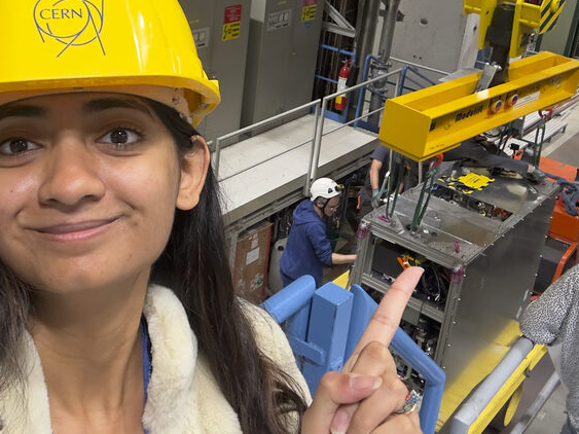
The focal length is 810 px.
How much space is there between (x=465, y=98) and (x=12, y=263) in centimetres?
350

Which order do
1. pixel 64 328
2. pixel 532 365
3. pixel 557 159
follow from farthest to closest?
pixel 557 159, pixel 532 365, pixel 64 328

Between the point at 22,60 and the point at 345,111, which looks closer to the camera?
the point at 22,60

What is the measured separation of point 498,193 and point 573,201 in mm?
2631

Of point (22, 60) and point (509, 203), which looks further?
point (509, 203)

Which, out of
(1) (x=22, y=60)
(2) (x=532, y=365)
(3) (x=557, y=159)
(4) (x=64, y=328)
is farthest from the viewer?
(3) (x=557, y=159)

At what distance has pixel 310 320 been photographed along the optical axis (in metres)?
2.47

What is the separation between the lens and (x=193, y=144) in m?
1.41

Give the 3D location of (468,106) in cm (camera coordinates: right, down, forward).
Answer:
(95, -59, 435)

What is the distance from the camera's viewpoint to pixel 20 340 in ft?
4.19

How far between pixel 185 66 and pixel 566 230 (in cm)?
682

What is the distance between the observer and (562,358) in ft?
10.4

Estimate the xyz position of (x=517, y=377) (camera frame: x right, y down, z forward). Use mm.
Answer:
(1434, 1015, 5156)

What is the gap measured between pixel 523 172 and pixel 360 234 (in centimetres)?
131

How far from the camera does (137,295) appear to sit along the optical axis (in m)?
1.45

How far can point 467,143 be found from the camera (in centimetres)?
552

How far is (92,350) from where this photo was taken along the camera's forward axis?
1416 mm

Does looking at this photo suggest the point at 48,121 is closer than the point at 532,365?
Yes

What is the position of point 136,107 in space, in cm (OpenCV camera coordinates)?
(-24, -17, 126)

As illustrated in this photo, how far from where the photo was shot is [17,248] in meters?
1.21

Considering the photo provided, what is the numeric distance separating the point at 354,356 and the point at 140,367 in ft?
1.44

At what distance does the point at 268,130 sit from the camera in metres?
8.02

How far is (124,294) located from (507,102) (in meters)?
3.88
